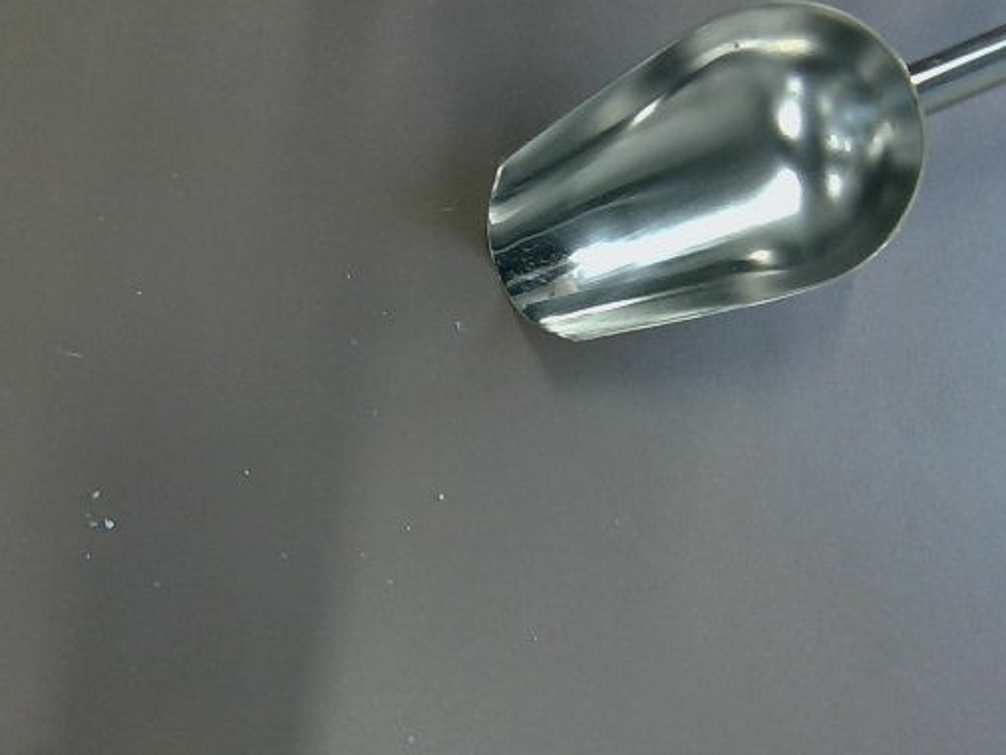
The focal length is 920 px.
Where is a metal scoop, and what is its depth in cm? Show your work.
Location: (736, 171)
Opposite edges: (772, 4), (858, 262)
Size in pixels = sqrt((858 - 772)^2 + (262 - 4)^2) = 272 px
Actual size ≈ 9.1 cm
Depth = focal length * actual size / size in pixels = 920 * 9.1 / 272 = 30.8 cm
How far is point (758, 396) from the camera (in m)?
0.34
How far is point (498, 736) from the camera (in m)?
0.33
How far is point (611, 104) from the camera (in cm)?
31.5
